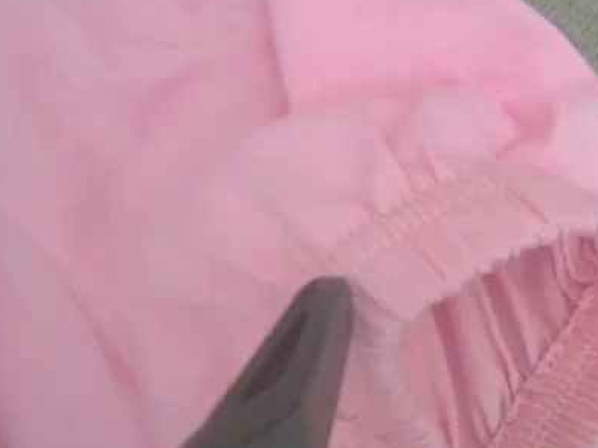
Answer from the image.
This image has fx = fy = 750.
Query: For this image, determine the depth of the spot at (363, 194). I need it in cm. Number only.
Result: 12.6
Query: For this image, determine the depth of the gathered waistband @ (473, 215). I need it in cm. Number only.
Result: 11.7
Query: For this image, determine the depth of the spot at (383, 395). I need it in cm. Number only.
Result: 12.3
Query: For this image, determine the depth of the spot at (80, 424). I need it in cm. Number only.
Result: 15.2
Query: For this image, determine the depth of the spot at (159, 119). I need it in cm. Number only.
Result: 16.0
